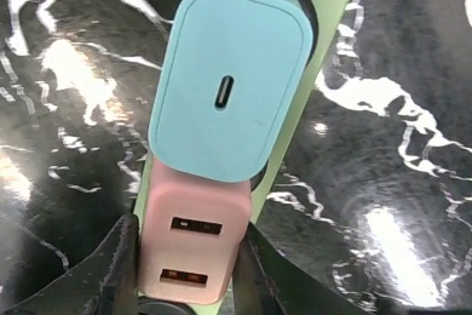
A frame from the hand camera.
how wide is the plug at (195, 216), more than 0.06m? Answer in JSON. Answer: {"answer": false}
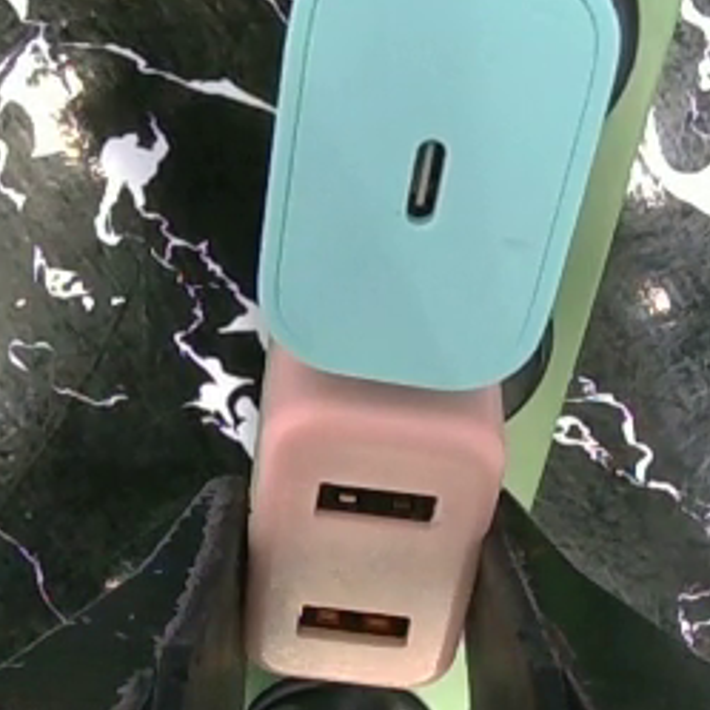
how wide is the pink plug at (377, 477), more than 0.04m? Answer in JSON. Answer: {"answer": false}
